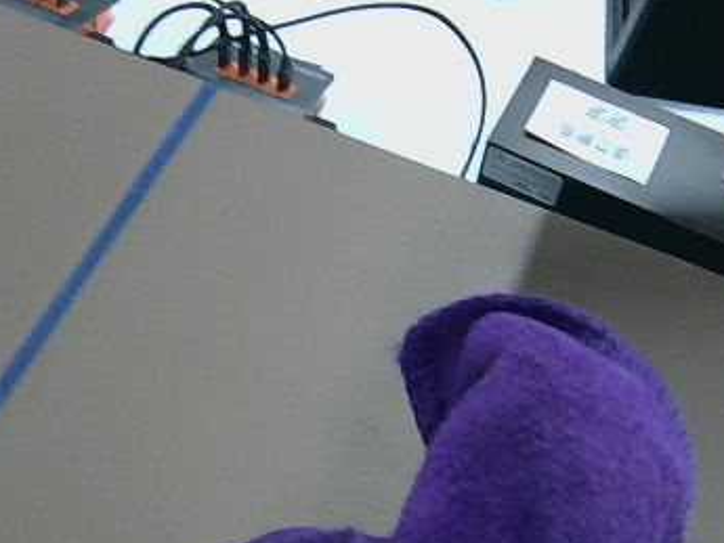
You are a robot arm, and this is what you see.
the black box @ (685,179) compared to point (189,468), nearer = point (189,468)
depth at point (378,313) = 19.7 inches
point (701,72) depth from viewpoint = 20.4 inches
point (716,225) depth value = 22.9 inches
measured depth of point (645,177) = 23.6 inches
